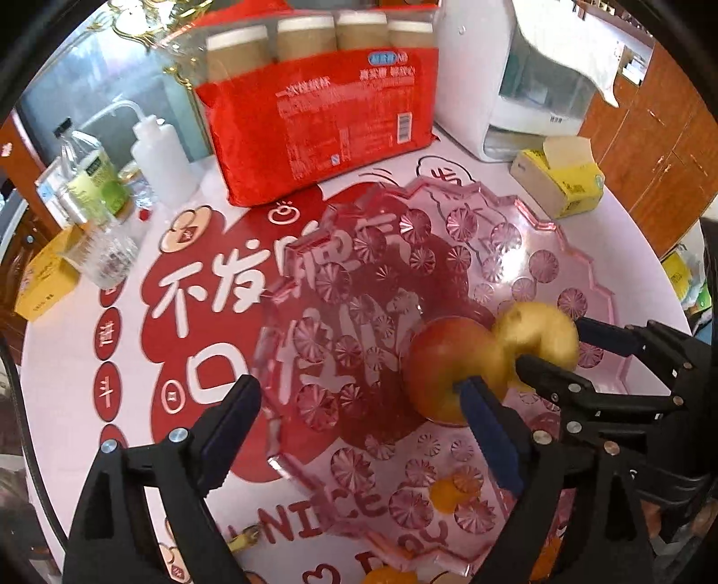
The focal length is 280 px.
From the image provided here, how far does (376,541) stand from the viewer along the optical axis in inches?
3.83

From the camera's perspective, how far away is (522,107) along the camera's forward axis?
0.226 metres

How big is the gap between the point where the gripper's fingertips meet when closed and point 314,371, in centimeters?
3.9

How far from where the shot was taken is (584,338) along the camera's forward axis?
150 mm

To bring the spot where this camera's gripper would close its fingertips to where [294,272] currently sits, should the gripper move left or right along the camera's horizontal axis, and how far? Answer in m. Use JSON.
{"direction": "left", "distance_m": 0.039}

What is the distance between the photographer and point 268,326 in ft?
0.478

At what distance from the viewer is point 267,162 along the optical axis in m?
0.231

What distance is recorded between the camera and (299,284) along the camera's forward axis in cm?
16.8

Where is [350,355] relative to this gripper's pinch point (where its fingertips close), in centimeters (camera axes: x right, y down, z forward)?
(-0.5, 0.1, 5.9)

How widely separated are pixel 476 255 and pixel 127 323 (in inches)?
13.89

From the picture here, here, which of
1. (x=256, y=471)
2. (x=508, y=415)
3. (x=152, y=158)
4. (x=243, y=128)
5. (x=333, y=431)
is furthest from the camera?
(x=152, y=158)

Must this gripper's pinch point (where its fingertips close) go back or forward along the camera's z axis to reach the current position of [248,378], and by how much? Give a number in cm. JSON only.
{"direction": "back", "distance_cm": 2.8}

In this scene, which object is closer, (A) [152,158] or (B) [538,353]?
(B) [538,353]

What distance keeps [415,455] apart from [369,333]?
97mm

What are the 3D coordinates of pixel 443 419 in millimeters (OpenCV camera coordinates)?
(52, 69, 150)

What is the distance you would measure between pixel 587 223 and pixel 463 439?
0.361m

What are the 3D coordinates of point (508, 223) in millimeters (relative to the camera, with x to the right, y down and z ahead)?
(131, -71, 206)

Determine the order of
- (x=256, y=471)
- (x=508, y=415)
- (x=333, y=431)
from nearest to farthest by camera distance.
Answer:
(x=508, y=415)
(x=333, y=431)
(x=256, y=471)

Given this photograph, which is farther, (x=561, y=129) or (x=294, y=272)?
(x=561, y=129)

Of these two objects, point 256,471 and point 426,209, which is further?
point 426,209

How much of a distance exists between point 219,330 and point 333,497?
167 mm

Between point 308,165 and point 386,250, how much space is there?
13.5cm

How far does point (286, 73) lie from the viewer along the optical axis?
16.6 cm

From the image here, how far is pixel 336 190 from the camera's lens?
0.291 metres

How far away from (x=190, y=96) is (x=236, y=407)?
0.443m

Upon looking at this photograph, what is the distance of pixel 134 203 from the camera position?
28.3cm

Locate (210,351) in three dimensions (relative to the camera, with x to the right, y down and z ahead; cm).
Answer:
(-12.4, 3.9, 20.8)
